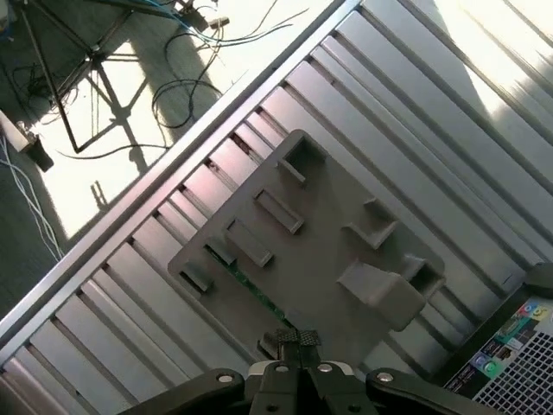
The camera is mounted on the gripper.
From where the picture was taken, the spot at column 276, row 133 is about 37 centimetres away.
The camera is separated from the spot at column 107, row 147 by 122 centimetres.
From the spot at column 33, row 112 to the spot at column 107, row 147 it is 30 centimetres.
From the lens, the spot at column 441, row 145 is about 37 centimetres away.
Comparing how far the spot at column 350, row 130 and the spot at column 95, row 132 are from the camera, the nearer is the spot at column 350, row 130.
